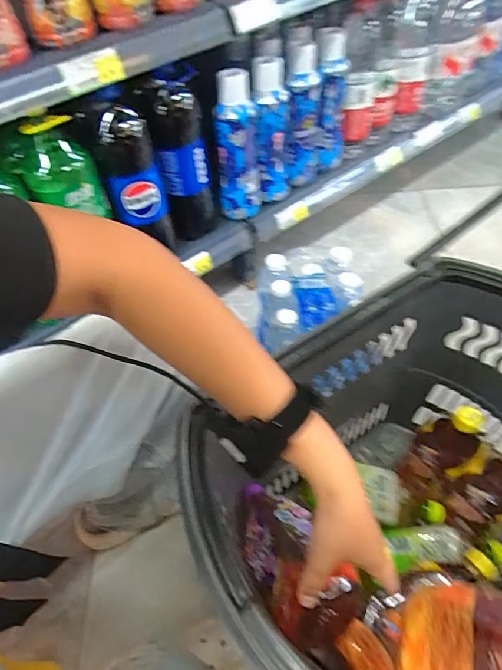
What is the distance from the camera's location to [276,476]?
0.64 meters

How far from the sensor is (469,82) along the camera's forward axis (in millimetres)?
1325

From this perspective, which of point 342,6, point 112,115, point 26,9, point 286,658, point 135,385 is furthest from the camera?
point 342,6

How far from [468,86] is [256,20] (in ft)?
2.67

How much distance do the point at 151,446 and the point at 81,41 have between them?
23.04 inches

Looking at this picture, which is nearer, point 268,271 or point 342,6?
point 268,271

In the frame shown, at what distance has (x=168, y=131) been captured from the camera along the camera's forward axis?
792 millimetres

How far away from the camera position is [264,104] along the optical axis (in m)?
0.89

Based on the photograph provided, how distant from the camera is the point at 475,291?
0.55 m

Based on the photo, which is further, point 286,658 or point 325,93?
point 325,93

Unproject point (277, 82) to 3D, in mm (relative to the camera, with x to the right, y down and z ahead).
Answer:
(52, -501, 896)

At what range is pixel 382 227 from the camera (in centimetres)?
124.6

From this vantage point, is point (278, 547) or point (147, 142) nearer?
point (278, 547)

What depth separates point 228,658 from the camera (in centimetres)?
56.4

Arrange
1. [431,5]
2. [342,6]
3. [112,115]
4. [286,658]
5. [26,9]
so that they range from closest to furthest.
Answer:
[286,658], [26,9], [112,115], [342,6], [431,5]

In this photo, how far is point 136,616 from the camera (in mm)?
644

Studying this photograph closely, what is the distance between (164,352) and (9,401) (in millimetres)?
228

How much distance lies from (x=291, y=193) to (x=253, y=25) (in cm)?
32.4

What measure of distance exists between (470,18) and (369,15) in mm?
447

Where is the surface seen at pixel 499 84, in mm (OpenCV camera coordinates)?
(770, -774, 1424)

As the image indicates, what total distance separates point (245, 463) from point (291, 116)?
799mm

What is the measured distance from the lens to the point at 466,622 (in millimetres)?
203

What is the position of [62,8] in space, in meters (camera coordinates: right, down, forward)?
(-0.250, -0.429, 0.586)
